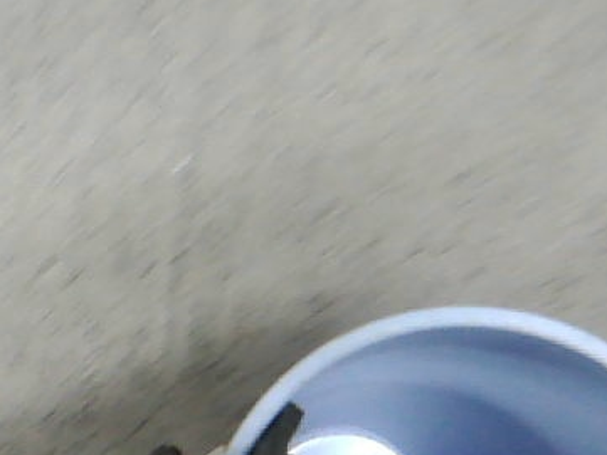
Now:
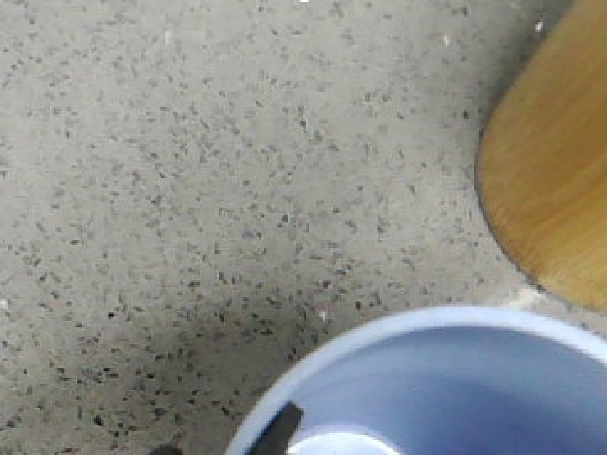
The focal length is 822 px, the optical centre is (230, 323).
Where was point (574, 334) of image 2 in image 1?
moved
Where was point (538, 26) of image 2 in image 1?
out of view
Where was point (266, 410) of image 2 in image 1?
moved
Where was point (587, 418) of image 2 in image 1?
moved
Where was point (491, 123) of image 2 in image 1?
out of view
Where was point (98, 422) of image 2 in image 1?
out of view
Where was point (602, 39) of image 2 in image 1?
out of view
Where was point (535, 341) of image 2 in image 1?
moved
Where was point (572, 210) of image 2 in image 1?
out of view
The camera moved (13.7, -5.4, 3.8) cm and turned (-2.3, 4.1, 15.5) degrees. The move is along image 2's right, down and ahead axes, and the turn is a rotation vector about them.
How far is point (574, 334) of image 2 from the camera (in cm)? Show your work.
In image 1: it moved, so can't triangulate
Depth: about 12.3 cm
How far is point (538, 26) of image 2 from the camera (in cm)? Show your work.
In image 1: out of view, so can't triangulate
Depth: about 25.3 cm
